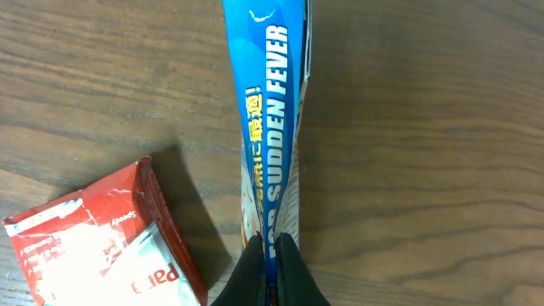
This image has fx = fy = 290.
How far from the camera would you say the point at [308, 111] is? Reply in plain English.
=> Looking through the camera, the point at [308, 111] is about 18.6 cm away.
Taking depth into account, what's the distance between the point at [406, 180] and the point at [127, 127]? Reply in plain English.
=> The 3D distance between the point at [406, 180] and the point at [127, 127] comes to 17.8 cm.
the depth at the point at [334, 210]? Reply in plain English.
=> The scene depth at the point at [334, 210] is 18.4 cm.
